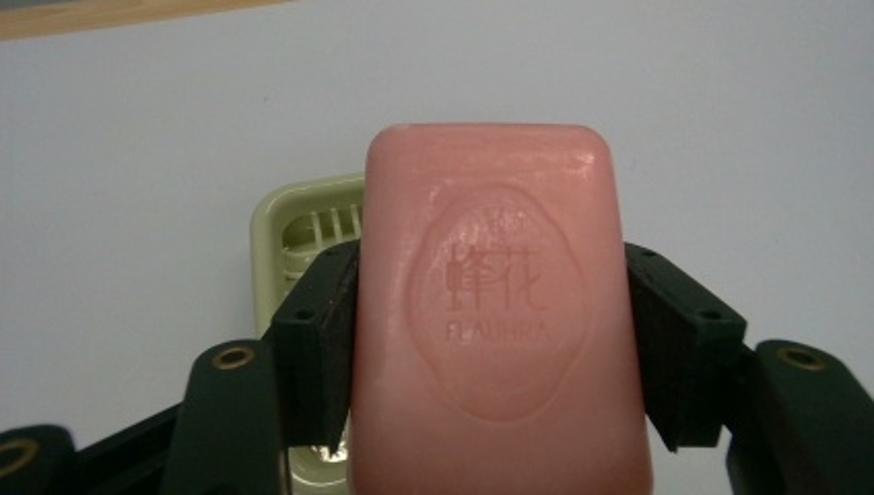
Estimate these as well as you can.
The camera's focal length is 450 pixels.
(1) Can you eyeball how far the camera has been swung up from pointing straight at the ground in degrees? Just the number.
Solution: 29
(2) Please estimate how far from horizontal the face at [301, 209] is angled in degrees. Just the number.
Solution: 69
